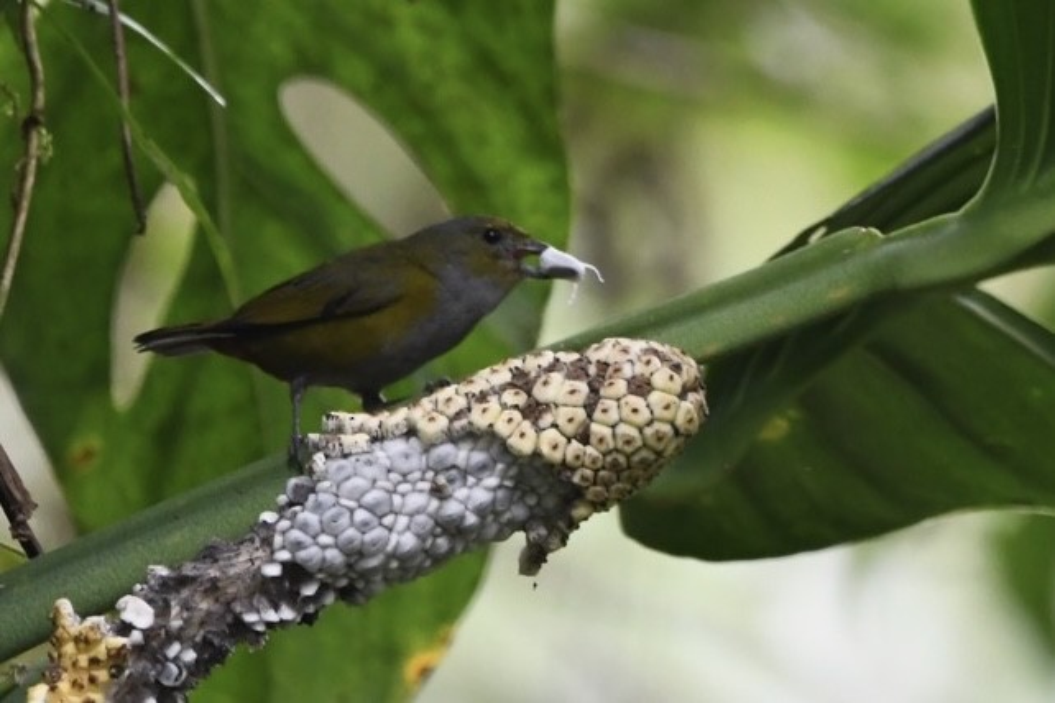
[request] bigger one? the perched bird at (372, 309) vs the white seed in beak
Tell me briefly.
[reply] In real life, the perched bird.
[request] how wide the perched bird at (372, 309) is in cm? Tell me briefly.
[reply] Approximately 3.5 centimetres.
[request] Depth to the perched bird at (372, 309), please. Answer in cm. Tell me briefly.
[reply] Roughly 65.2 centimetres.
